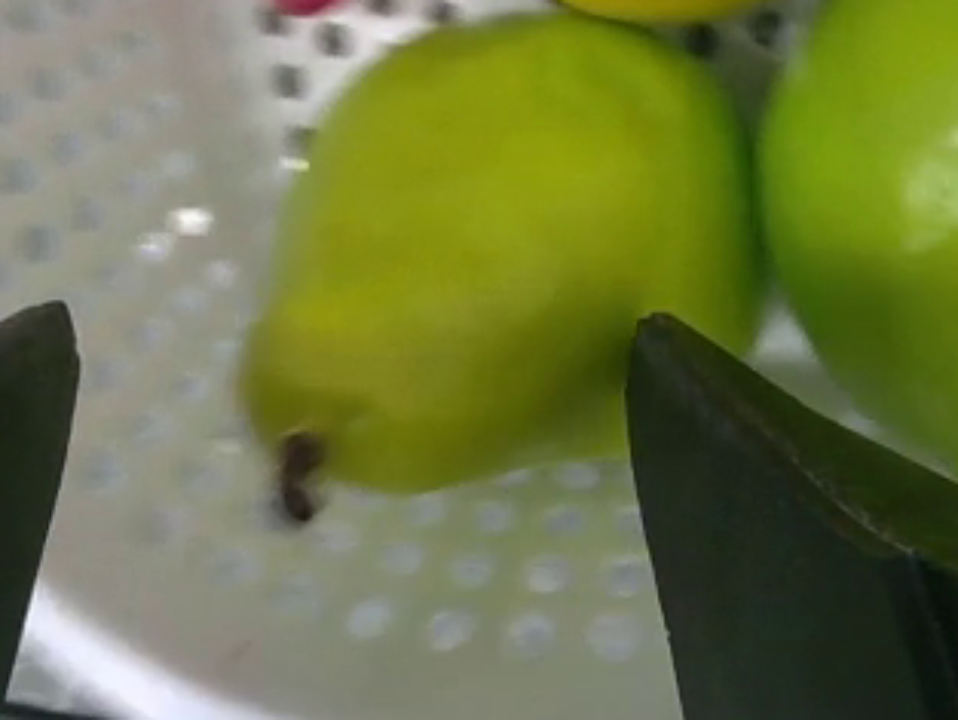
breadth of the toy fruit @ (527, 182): 6.6 cm
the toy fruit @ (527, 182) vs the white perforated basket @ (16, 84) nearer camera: the toy fruit
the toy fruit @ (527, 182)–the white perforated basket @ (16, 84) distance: 8.8 cm
